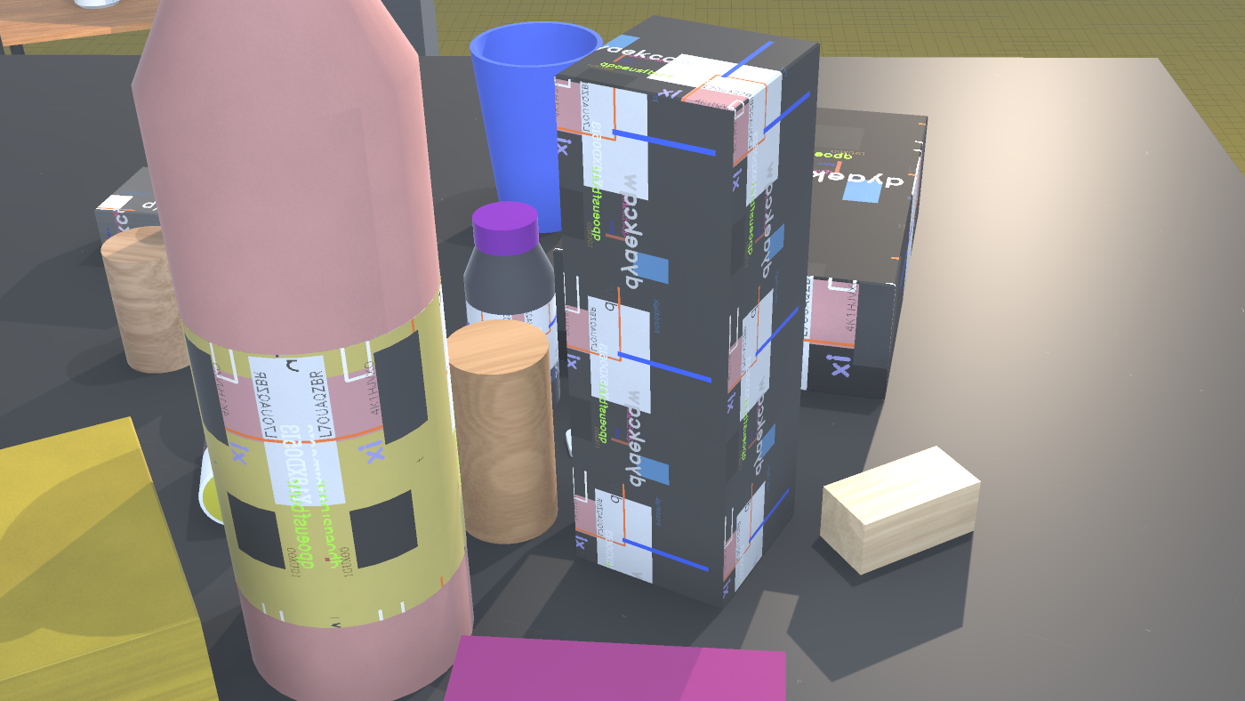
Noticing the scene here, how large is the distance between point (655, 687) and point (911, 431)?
0.823 feet

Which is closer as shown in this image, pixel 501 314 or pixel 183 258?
pixel 183 258

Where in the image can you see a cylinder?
(145, 300)

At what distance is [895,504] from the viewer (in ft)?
1.920

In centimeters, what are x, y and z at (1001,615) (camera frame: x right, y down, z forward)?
(15.1, 10.5, 56.6)

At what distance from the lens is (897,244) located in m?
0.697

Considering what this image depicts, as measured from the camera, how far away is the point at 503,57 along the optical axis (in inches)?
33.56

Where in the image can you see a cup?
(526, 107)

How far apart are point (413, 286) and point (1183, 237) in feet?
1.791

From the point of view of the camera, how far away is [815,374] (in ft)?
2.293

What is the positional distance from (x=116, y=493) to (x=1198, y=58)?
11.536 feet

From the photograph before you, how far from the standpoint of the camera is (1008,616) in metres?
0.565

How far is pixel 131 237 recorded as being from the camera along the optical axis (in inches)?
28.33

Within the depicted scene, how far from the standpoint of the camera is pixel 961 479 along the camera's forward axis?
598 millimetres

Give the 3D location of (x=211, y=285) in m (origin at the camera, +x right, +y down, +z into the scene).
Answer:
(-0.127, -0.020, 0.442)

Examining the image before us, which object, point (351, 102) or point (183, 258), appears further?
point (183, 258)

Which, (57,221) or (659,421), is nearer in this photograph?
(659,421)

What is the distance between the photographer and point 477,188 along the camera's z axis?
35.87 inches

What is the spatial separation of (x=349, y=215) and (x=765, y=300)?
167 mm
